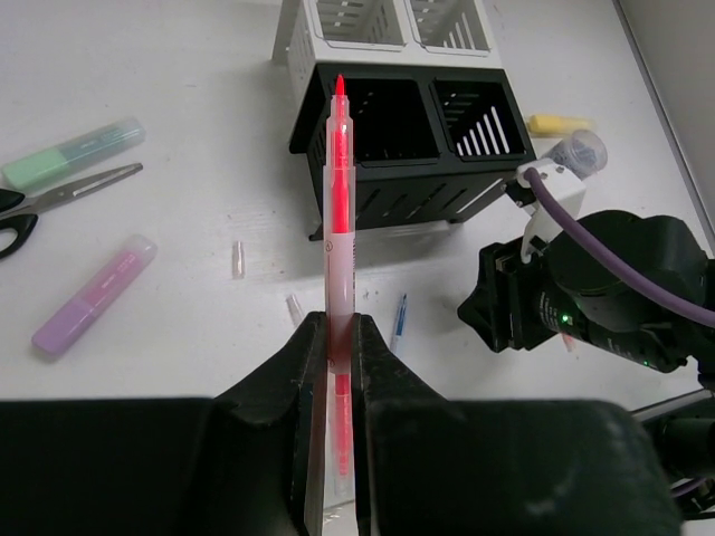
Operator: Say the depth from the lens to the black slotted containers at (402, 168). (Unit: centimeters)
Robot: 34.2
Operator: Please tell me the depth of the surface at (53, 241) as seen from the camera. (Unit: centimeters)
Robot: 36.6
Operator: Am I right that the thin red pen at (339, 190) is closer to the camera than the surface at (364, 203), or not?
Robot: yep
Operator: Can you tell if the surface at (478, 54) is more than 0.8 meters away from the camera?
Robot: nope
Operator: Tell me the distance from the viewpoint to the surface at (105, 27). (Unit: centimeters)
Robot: 43.3
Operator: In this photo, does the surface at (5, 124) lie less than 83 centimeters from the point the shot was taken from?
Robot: yep
